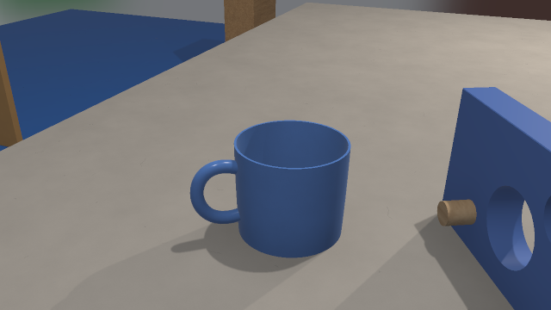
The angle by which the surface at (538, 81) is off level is 0°.
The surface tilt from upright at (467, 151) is 0°.
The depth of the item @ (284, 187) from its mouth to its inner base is 69 mm.
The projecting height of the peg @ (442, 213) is 21 mm.
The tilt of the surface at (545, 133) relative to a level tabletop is 0°.
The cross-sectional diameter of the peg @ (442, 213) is 18 mm.
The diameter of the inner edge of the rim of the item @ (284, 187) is 82 mm.
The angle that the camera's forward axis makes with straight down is 64°.
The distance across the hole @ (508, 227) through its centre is 54 mm.
